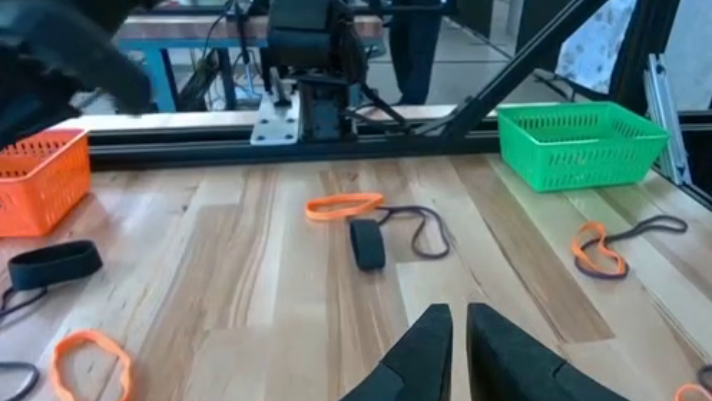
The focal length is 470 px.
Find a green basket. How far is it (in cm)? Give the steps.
Location: (580, 143)
Edge pixels: (502, 149), (666, 142)
Span in pixels = sqrt((666 - 502)^2 + (149 - 142)^2) = 164 px
Actual span: about 16.3 cm
Depth = focal length * actual span / span in pixels = 470 * 16.3 / 164 = 46.7 cm
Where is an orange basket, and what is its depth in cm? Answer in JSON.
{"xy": [33, 176], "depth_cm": 35.3}
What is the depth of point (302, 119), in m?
0.517
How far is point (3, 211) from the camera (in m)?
0.355
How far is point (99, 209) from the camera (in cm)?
41.6
